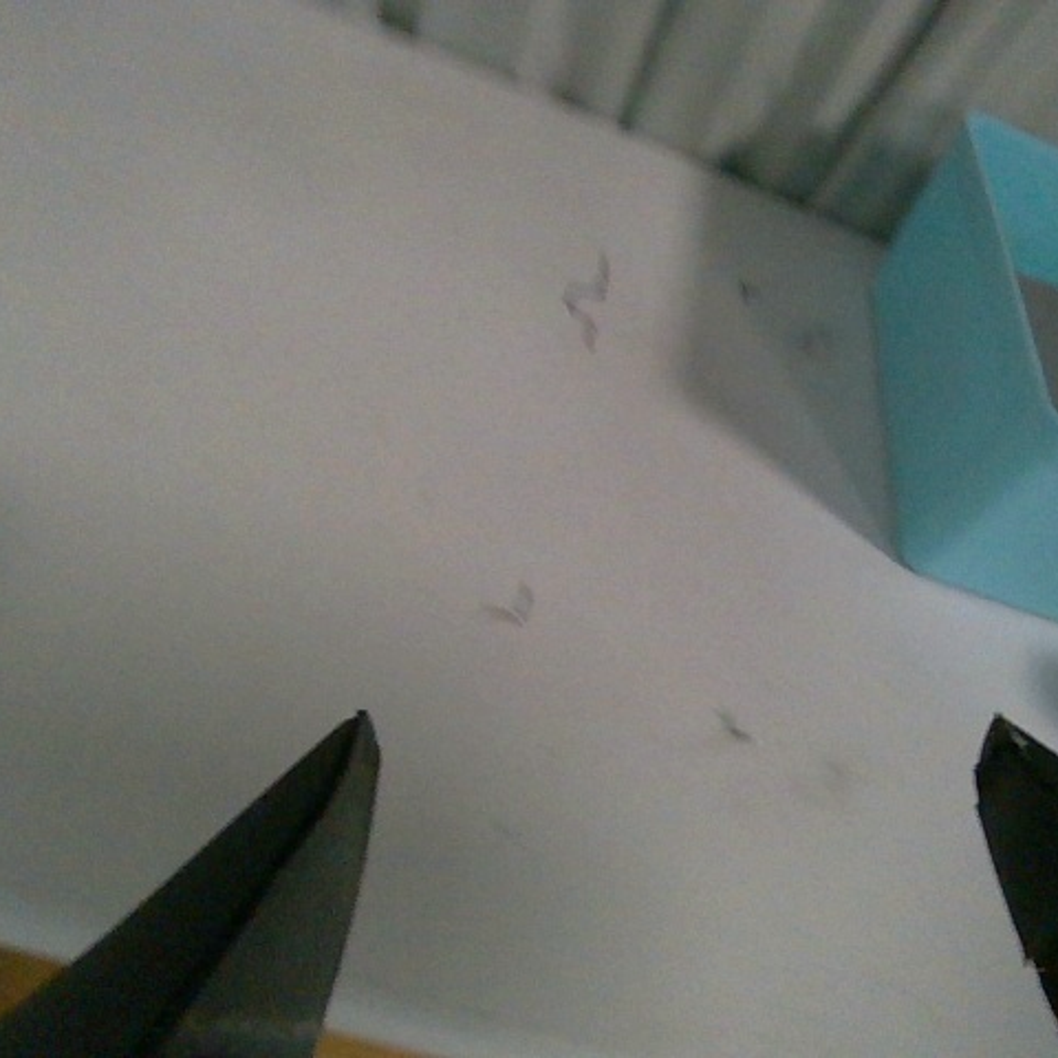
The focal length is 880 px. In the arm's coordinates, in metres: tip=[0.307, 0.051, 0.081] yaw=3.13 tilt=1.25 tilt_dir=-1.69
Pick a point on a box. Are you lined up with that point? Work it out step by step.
Box: at (1028, 512)
Spot straight below the gripper: (388, 1040)
Error right in the image ≈ 0.217 m
Error up in the image ≈ 0.191 m
Image right, in the arm's axes = (cos(yaw), sin(yaw)) = (cos(3.13), sin(3.13)) = (-1.000, 0.012)
Image up, in the arm's axes = (-sin(yaw), cos(yaw)) = (-0.012, -1.000)
Move = error right × image right + error up × image up = 0.217 × (-1.000, 0.012) + 0.191 × (-0.012, -1.000) = (-0.219, -0.188) m
Target = tip + move = (0.307, 0.051) + (-0.219, -0.188) = (0.088, -0.137) m
Length of the move = √((-0.219)² + (-0.188)²) = 0.289 m
Lined up (within 0.02 m)? 0.289 ≥ 0.02, so no
